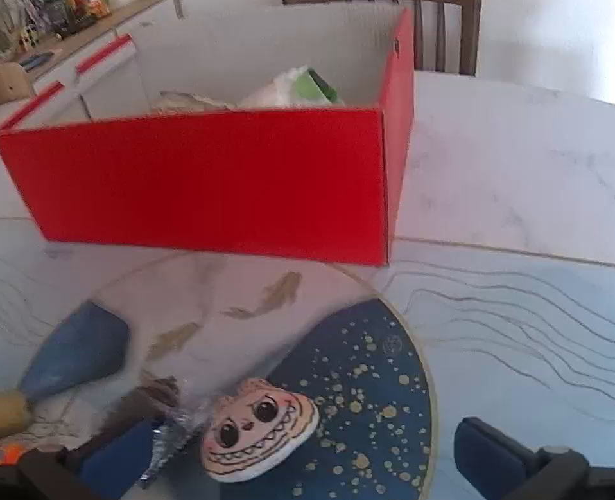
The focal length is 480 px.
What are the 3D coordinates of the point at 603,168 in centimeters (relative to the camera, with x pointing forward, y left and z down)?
(35.7, -25.7, -7.9)

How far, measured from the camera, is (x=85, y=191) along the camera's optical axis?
30.7 cm

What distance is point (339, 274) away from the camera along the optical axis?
0.294 meters

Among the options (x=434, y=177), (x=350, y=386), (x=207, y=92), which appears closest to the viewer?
(x=350, y=386)

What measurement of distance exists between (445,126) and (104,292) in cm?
32.2

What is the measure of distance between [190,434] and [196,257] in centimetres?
14.9

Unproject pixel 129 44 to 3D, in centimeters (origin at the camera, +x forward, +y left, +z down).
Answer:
(43.8, 18.0, -21.7)

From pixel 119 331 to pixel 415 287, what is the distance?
0.605ft

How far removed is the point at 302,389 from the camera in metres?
0.236

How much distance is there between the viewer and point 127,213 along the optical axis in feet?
1.032

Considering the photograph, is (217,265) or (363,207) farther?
(217,265)

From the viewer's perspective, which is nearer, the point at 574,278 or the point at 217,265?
the point at 574,278

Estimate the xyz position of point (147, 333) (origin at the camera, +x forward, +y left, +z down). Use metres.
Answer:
(0.277, 0.098, 0.049)

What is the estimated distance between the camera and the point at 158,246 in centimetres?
33.5

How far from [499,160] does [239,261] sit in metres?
0.228

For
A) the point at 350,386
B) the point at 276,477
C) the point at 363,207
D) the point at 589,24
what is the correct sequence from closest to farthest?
the point at 276,477 < the point at 350,386 < the point at 363,207 < the point at 589,24

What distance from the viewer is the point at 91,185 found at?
301 millimetres

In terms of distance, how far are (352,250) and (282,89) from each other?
5.14 inches

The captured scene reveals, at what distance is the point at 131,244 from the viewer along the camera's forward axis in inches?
13.36

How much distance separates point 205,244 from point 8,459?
0.611 feet

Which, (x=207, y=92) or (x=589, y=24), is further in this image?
(x=589, y=24)

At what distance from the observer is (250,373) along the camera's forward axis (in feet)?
0.813

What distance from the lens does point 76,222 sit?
0.335m
